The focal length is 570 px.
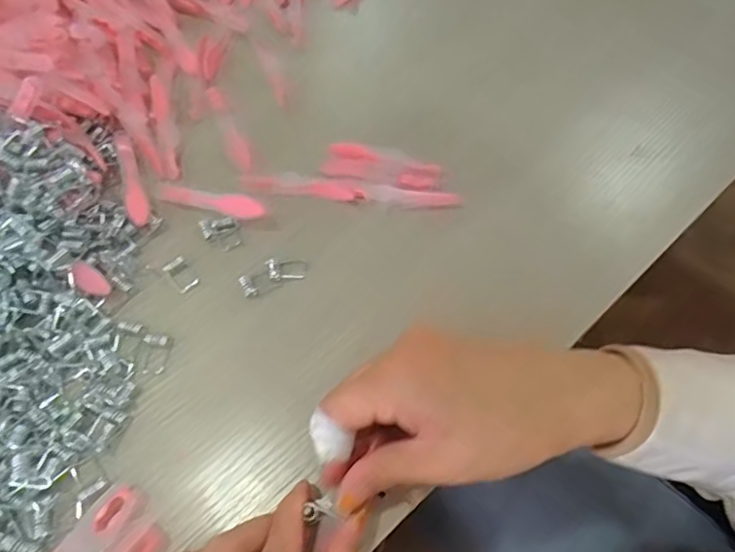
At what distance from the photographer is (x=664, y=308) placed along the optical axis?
112.2cm

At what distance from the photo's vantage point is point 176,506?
0.30m

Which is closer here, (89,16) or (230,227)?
(230,227)

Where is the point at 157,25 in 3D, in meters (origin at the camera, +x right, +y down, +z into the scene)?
(-0.164, -0.196, 0.444)

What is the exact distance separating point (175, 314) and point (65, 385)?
0.07m

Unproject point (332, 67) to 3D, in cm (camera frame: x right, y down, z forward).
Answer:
(-3.0, -17.6, 48.1)

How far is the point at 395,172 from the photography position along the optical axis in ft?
1.23

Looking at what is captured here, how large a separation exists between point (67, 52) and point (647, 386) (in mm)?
415

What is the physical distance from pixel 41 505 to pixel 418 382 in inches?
8.09

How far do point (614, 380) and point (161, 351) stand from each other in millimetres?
243

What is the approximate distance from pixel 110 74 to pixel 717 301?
1143 mm

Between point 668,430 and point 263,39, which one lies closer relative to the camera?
point 668,430

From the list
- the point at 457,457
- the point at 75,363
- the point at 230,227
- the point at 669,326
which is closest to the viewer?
the point at 457,457

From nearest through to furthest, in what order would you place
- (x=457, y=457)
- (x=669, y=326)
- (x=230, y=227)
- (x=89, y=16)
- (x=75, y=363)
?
(x=457, y=457) < (x=75, y=363) < (x=230, y=227) < (x=89, y=16) < (x=669, y=326)

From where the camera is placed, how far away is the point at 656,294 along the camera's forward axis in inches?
44.49

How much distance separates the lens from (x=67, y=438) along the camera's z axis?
0.30m

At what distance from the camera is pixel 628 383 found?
10.14 inches

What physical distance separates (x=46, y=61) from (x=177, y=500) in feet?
0.95

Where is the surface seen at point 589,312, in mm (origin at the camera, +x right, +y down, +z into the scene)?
(207, 34, 529)

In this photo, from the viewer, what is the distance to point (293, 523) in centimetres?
25.9

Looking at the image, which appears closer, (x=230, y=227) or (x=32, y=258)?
(x=32, y=258)

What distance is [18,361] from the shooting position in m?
0.32

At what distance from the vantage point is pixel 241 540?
0.26 metres
